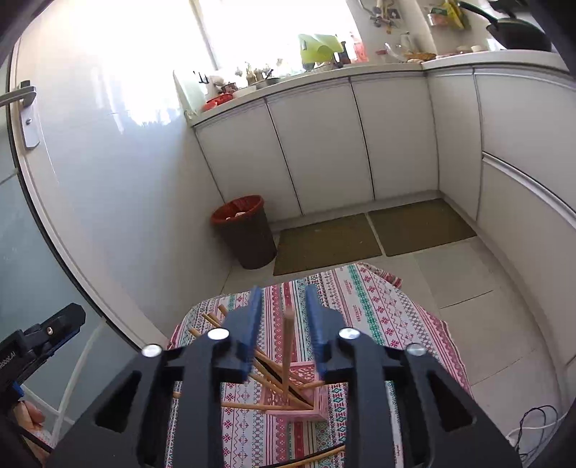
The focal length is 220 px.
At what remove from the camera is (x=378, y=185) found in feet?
3.433

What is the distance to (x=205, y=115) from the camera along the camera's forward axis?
90.9 cm

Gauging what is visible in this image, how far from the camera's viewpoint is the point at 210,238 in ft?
3.263

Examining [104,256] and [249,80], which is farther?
[249,80]

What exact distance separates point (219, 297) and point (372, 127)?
94.5 cm

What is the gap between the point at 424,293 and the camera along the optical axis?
0.645 metres

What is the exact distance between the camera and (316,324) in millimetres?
88

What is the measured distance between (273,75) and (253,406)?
1637 millimetres

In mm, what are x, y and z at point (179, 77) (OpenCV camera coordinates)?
(-539, -823, 819)

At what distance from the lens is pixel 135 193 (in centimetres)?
58.8

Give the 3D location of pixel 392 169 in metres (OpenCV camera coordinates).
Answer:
(0.545, -0.343, 0.985)

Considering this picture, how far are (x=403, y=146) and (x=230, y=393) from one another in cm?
115.3

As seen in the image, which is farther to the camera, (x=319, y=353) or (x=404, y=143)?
(x=404, y=143)

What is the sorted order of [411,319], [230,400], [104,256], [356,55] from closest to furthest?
[230,400]
[411,319]
[104,256]
[356,55]

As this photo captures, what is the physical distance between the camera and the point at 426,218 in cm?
95.5

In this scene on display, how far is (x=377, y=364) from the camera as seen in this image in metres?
0.061

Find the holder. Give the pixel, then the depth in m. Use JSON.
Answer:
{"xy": [306, 400], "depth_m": 0.241}

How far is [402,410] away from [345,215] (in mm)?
1179
